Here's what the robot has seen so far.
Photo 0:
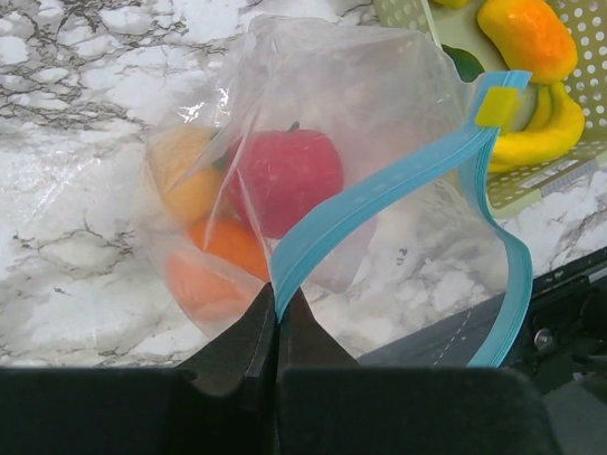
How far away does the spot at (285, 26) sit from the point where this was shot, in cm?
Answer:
40.7
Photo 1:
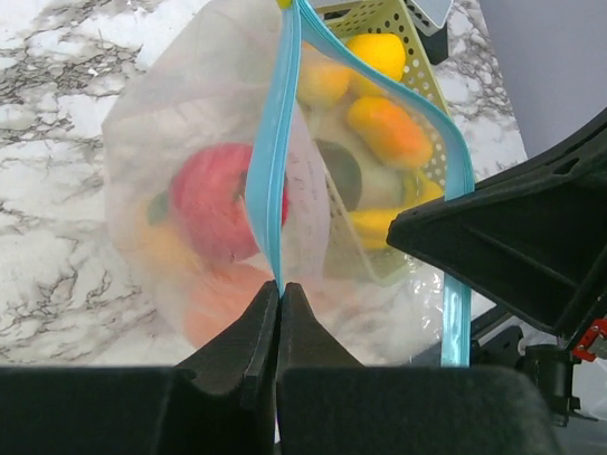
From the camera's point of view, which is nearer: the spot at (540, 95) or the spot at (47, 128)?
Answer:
spot at (47, 128)
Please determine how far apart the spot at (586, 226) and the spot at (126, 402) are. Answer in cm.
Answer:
17.4
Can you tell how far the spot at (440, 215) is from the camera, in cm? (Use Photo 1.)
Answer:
18.8
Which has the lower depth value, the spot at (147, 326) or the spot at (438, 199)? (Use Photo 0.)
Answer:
spot at (147, 326)
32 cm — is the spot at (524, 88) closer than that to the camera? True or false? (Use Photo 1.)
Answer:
False.
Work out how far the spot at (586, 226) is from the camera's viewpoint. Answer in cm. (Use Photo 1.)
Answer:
15.9
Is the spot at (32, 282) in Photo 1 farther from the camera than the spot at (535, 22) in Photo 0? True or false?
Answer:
False.
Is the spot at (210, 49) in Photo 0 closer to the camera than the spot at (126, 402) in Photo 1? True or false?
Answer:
False.
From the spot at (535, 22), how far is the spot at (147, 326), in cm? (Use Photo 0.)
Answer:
47.7
